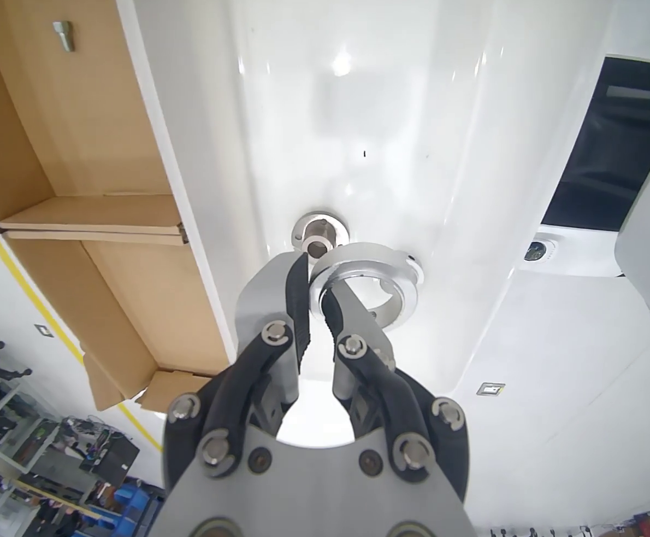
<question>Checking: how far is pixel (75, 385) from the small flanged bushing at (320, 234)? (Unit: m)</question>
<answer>It's about 3.168 meters.</answer>
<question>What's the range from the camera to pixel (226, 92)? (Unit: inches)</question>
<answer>7.8 inches from the camera.</answer>
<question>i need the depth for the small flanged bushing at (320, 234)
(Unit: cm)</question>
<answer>I'd estimate 23.1 centimeters.</answer>
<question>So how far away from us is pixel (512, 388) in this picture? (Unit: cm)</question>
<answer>157.2 centimeters from the camera.</answer>
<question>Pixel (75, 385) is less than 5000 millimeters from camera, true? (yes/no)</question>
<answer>Yes.</answer>
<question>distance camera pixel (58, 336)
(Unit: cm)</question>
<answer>That's 171.3 centimeters.</answer>
